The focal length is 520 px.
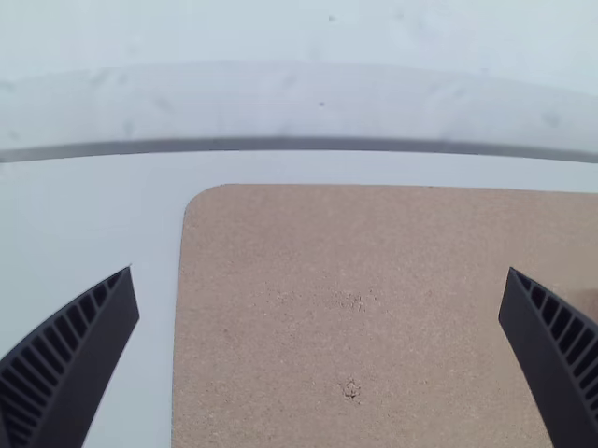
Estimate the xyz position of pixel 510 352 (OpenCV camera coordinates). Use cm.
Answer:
(14.4, 9.1, 36.2)

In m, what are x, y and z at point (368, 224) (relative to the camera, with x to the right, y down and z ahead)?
(0.038, -0.007, 0.428)

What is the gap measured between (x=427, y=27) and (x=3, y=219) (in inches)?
24.19

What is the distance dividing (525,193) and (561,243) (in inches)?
2.58

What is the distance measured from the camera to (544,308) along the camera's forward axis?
111 millimetres

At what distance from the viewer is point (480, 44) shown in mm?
716

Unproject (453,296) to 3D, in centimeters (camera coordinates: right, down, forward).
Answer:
(10.2, 4.9, 39.0)

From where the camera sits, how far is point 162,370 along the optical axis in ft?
1.074

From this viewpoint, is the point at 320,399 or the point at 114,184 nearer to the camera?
the point at 320,399

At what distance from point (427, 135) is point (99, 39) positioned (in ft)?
1.840

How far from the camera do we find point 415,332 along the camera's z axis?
366mm

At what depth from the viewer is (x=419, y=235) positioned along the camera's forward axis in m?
0.427

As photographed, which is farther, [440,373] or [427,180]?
[427,180]

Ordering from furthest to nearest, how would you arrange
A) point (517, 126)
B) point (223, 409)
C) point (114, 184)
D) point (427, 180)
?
point (517, 126) → point (427, 180) → point (114, 184) → point (223, 409)

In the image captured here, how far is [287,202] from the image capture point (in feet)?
1.424

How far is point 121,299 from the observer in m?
0.122

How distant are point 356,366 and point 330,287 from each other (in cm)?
6.7

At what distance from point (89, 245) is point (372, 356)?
241 mm

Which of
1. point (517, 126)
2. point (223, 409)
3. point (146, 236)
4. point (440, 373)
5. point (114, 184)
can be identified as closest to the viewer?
point (223, 409)

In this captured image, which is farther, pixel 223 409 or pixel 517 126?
pixel 517 126

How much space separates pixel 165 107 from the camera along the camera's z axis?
748mm

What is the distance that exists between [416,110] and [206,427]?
64.5 cm

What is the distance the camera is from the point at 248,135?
0.814 m
